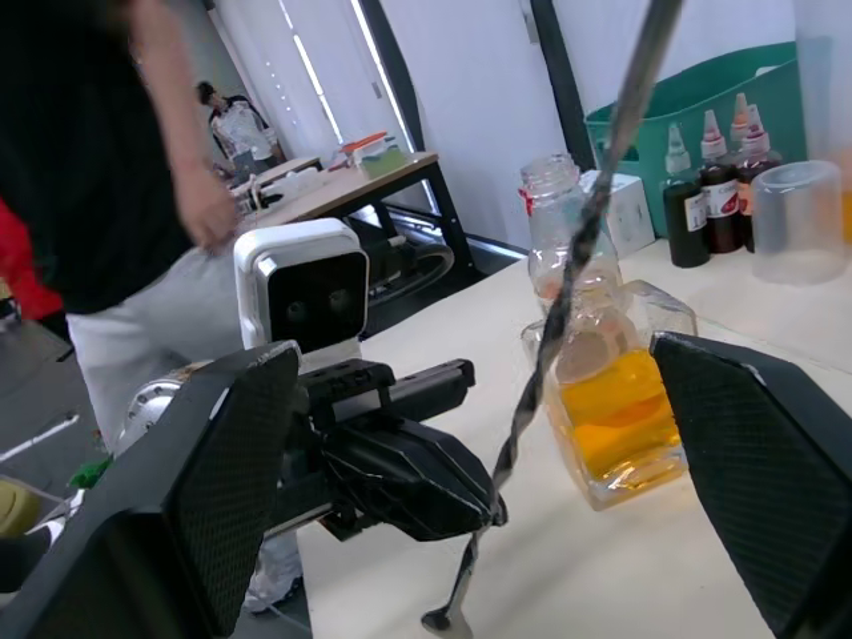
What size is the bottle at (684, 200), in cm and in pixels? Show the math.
Actual size ≈ 13.8 cm
Edge pixels: (679, 129), (689, 267)
Size in pixels = √((689 − 679)² + (267 − 129)²) = 138 px
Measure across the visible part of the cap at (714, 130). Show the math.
Actual size ≈ 4.3 cm
Edge pixels: (714, 112), (714, 157)
Size in pixels = 157 − 112 = 45 px
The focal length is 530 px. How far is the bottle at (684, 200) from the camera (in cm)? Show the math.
Depth = focal length × actual size ÷ size in pixels = 530 × 13.8 ÷ 138 = 53.0 cm
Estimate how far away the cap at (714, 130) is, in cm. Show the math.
Depth = focal length × actual size ÷ size in pixels = 530 × 4.3 ÷ 45 = 50.6 cm
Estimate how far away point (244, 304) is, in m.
0.20
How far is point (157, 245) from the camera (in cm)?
86.1
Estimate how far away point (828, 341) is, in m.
0.38
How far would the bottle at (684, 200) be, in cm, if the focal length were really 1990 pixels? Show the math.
Depth = focal length × actual size ÷ size in pixels = 1990 × 13.8 ÷ 138 = 199.0 cm
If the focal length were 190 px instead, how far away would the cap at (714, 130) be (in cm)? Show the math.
Depth = focal length × actual size ÷ size in pixels = 190 × 4.3 ÷ 45 = 18.2 cm
